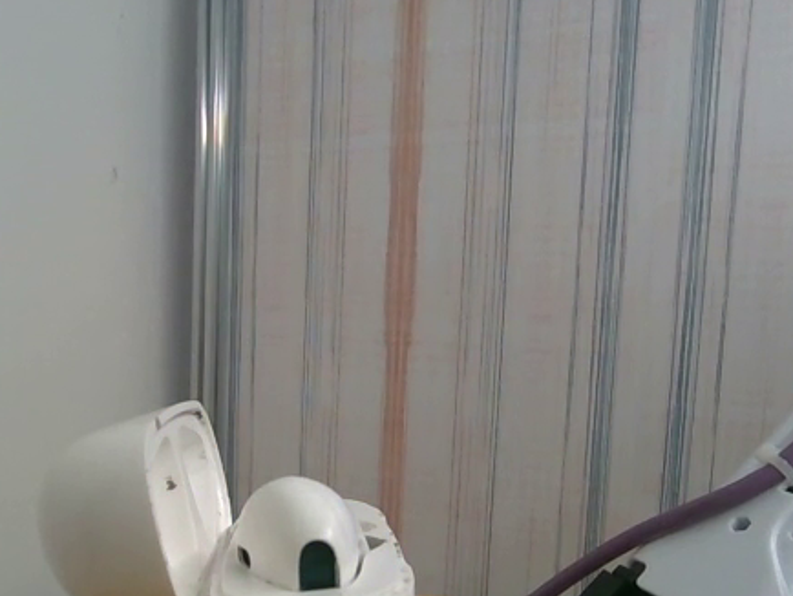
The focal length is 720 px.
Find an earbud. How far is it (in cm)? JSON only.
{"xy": [296, 538], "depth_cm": 7.0}
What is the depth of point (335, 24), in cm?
84.3
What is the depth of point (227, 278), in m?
0.933
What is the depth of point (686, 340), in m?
0.704
